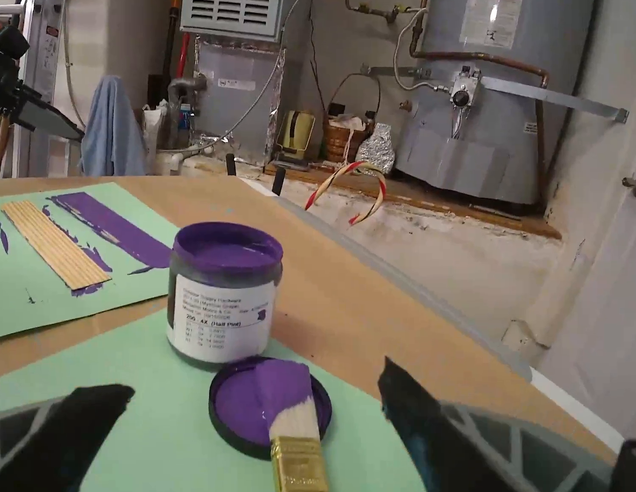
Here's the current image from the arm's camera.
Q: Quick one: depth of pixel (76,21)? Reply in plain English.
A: Around 4.5 feet.
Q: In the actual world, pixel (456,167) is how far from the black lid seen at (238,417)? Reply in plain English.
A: Best guess: 4.9 feet.
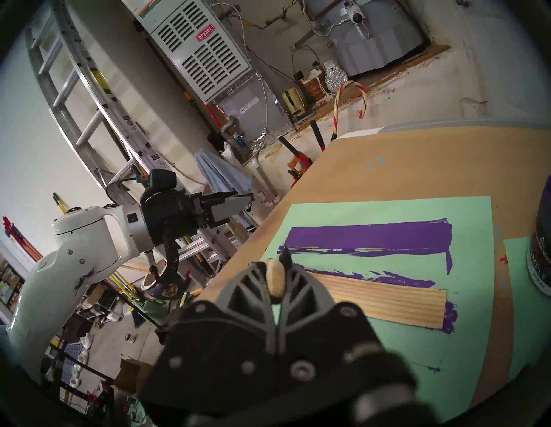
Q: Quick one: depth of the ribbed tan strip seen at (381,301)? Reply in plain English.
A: Around 0.6 feet.
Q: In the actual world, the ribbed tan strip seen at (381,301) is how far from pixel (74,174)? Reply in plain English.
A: Best guess: 7.2 feet.
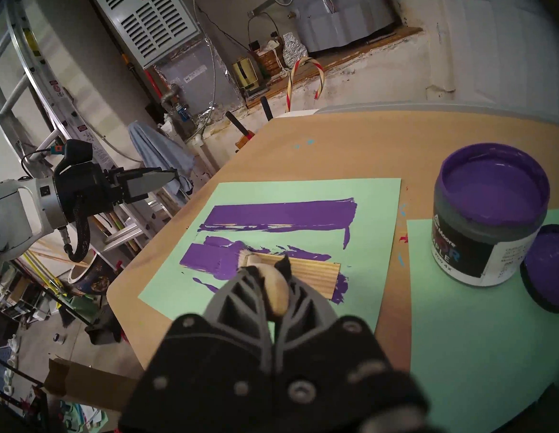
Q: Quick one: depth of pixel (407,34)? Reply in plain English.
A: Around 3.7 feet.
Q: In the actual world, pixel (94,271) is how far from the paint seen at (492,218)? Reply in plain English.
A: Best guess: 6.7 feet.
